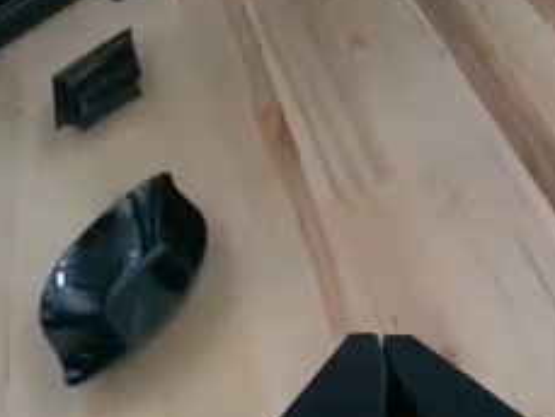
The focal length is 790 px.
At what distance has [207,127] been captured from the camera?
44.1 cm

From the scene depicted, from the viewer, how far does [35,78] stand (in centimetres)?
57.7

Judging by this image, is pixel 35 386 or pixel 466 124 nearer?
pixel 466 124

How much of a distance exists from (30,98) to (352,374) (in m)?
0.514

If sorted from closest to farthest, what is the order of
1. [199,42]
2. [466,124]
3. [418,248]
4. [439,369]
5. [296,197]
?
[439,369] < [418,248] < [466,124] < [296,197] < [199,42]

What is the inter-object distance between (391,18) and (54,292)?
0.222 meters

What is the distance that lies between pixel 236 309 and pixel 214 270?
0.029 metres

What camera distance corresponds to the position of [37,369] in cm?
38.7

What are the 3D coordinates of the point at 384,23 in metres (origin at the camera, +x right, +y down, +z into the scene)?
(0.057, -0.099, 0.421)

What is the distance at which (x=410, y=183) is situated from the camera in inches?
13.50

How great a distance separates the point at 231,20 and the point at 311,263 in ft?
0.695

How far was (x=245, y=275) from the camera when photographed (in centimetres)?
35.8

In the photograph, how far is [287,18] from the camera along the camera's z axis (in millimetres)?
468

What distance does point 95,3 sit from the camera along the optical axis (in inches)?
23.80

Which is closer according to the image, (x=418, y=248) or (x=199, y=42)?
(x=418, y=248)

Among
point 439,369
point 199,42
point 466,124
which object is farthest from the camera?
point 199,42

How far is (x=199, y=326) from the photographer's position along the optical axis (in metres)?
0.352

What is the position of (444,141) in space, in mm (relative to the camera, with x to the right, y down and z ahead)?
(75, -30, 348)

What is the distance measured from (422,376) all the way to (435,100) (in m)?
0.292

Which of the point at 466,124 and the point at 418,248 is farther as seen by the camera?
the point at 466,124

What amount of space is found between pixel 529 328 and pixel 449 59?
0.508ft

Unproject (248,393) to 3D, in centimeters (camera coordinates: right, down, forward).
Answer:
(-1.1, 7.5, 31.7)

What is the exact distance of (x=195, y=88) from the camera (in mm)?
470
